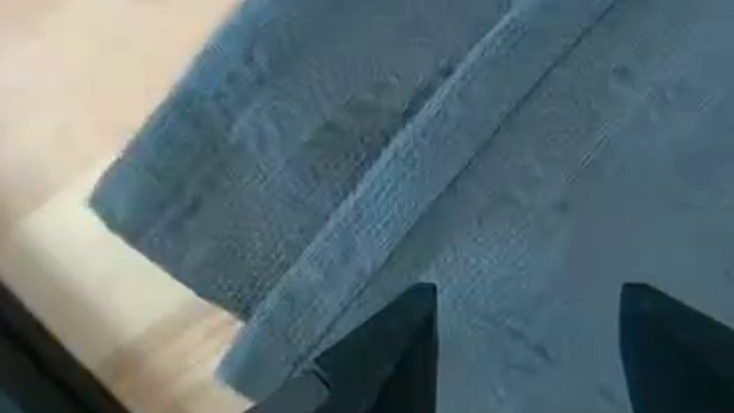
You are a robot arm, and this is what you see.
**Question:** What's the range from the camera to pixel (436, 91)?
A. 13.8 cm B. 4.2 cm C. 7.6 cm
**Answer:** A

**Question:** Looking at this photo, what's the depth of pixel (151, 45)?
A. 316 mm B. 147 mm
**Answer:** B

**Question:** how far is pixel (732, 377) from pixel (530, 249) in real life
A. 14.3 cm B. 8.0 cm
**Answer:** B

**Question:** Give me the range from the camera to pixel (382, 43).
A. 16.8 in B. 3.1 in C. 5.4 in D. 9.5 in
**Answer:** C

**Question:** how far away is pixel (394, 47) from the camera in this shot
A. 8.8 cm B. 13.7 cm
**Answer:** B

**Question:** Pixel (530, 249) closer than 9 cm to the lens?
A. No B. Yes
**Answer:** A

